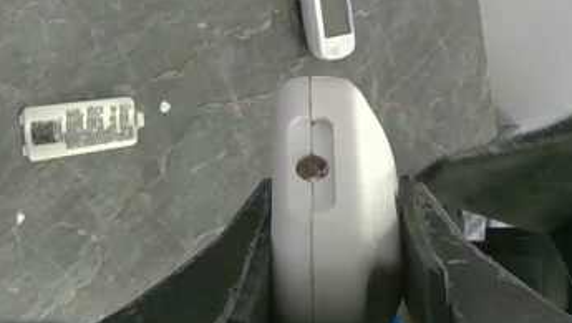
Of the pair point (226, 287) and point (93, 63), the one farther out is point (93, 63).
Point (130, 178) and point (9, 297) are 8.0cm apart.
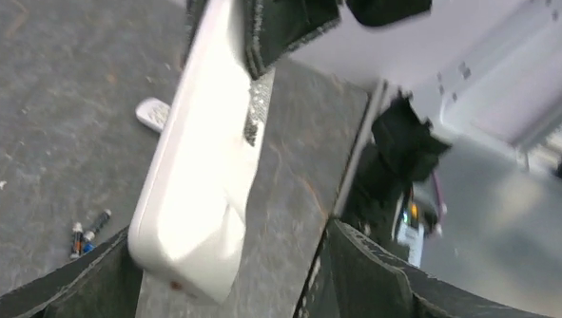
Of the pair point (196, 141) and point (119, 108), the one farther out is point (119, 108).
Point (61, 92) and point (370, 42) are 54.8cm apart.
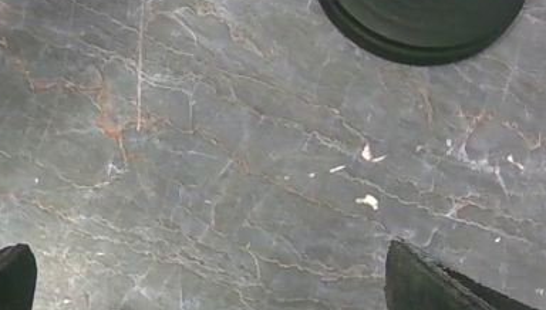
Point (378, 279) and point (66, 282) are 15.0cm apart.
